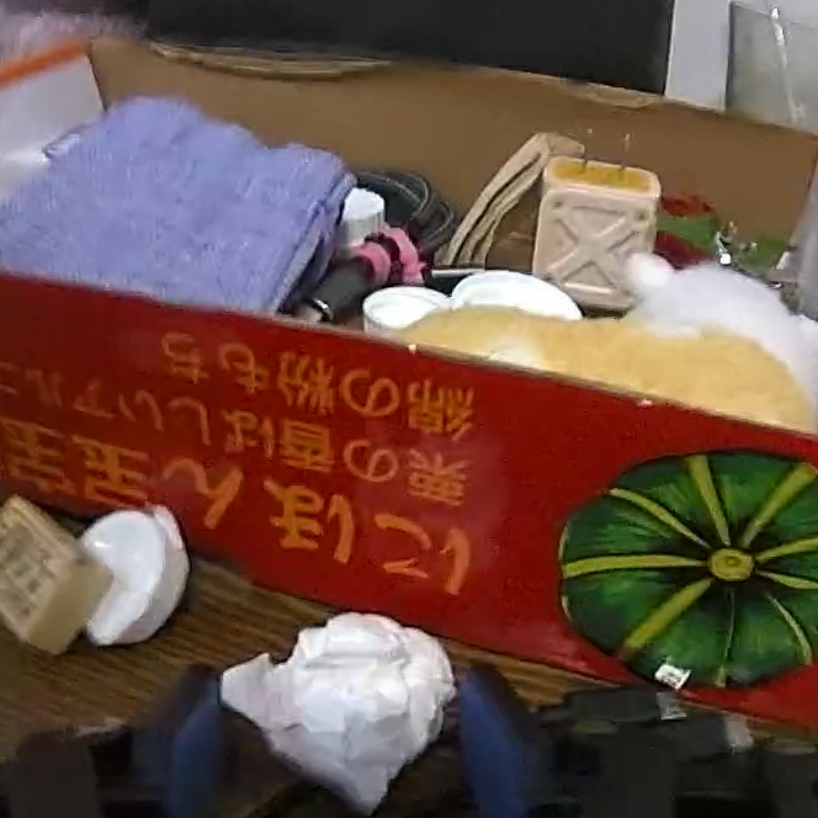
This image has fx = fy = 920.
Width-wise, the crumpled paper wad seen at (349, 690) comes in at 2.7 cm.
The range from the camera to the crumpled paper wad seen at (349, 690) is 13.5 cm.
